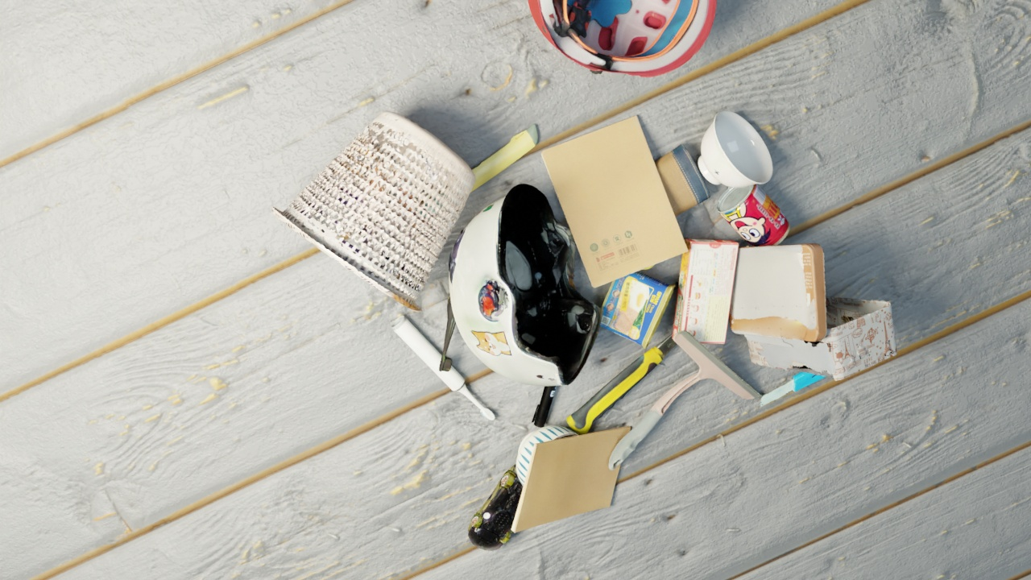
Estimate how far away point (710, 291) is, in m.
1.085
